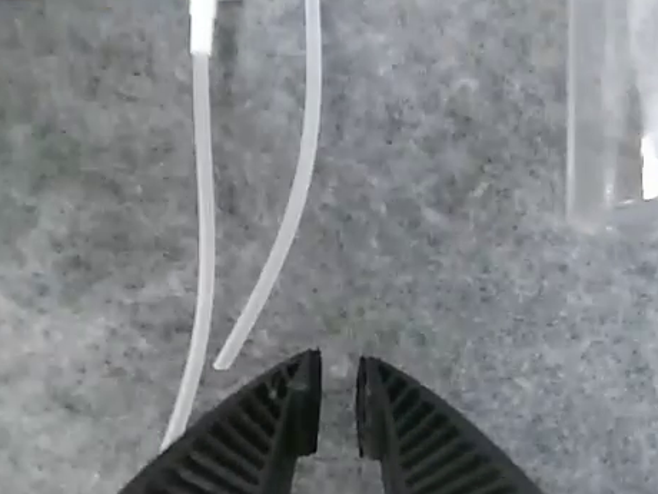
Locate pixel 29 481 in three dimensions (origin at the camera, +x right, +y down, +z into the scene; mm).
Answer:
(-59, 46, 131)

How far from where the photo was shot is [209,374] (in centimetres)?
13.5

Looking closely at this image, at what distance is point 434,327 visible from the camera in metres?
0.139

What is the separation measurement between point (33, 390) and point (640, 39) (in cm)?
15.4

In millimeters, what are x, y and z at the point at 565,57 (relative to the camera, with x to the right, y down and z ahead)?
(55, -44, 148)

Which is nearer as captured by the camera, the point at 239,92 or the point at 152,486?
the point at 152,486

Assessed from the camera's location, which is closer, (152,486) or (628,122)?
(152,486)

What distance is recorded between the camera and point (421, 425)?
0.337 ft

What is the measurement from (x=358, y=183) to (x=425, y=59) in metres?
0.033

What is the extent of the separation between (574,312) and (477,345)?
2.4 centimetres

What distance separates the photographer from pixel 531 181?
0.144 m

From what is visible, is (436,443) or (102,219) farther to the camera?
(102,219)

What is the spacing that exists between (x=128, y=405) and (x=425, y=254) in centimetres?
6.9

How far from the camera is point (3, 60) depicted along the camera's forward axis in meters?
0.141

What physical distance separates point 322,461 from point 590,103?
101 millimetres

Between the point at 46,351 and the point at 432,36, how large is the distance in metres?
0.106

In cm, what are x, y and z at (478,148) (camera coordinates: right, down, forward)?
(3.4, -2.2, 14.4)

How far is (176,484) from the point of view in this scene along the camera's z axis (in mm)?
92

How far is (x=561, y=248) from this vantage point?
0.468ft

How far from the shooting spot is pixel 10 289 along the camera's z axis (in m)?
0.136

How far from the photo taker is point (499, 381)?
0.139 meters
